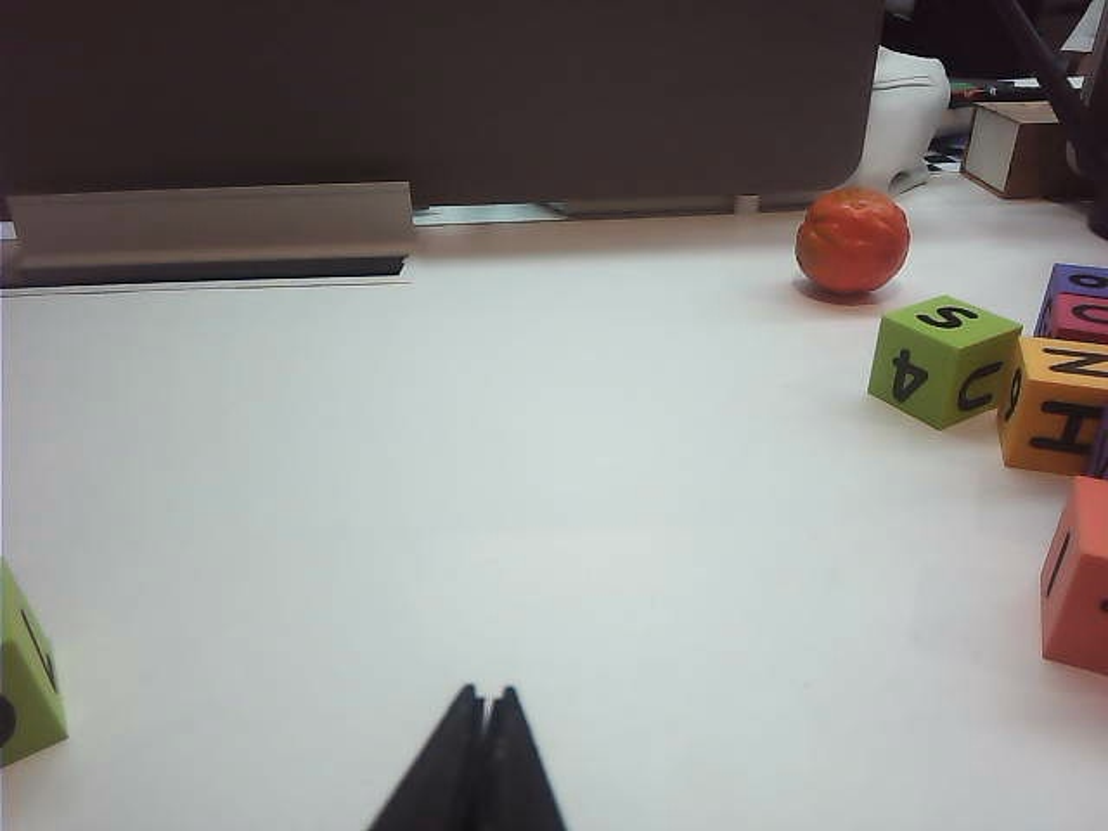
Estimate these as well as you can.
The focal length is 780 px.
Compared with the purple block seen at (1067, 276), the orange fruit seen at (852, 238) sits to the left in the photo.
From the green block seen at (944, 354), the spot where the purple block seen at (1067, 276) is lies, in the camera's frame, 11cm to the right, 5cm up and 7cm forward.
